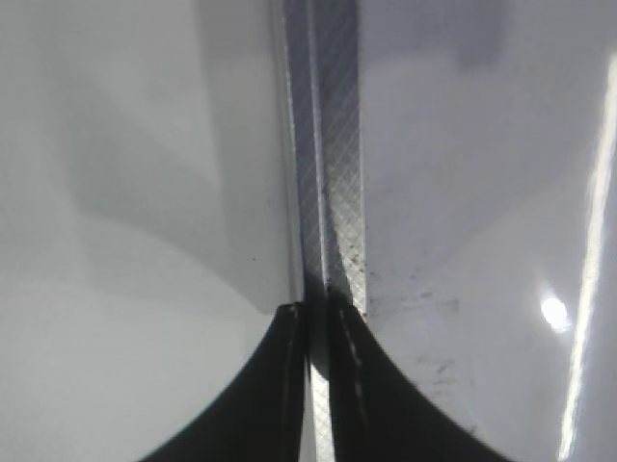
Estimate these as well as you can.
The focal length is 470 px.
[request] How much must you move, and which ways, to put your fingers on the grey frame rail at <333, 143>?
[reply] 0.3 centimetres to the right, then 5.3 centimetres up, then 0.5 centimetres forward
